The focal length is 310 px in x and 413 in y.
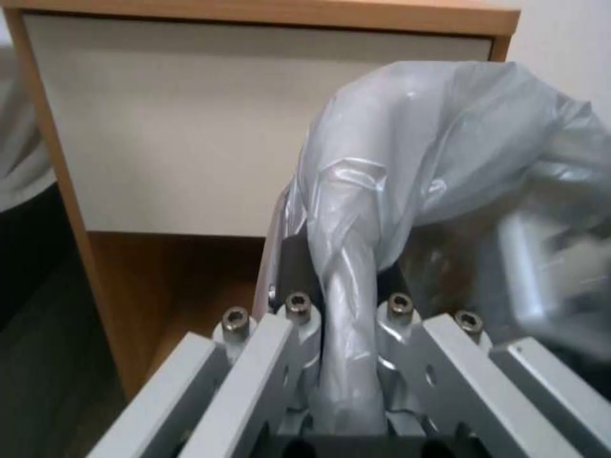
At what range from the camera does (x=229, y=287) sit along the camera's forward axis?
1.980ft

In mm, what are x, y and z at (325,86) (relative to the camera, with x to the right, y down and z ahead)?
(17, -92, 267)

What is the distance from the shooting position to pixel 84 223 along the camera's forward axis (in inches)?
12.74

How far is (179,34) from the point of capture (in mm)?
251

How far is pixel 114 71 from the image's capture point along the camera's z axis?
26.3cm

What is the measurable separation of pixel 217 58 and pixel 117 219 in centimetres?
17.0

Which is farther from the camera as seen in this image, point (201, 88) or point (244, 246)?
point (244, 246)

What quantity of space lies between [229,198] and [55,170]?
0.169 metres

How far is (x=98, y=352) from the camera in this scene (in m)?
0.569

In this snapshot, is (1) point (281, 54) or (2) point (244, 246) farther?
(2) point (244, 246)

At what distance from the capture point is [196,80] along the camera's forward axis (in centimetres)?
26.6

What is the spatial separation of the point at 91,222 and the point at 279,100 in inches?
8.80

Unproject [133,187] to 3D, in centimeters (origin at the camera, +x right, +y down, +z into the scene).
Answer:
(-17.2, -3.1, 30.6)

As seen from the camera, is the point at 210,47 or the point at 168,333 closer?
the point at 210,47

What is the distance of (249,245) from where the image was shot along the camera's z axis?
2.277 feet

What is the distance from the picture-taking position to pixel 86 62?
0.850 feet

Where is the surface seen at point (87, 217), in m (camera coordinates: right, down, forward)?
(-0.228, -0.009, 0.321)

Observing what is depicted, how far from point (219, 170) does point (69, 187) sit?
155 mm

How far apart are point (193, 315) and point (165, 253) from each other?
96mm

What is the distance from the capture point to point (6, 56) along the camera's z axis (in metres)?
0.292

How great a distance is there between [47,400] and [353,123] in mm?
587
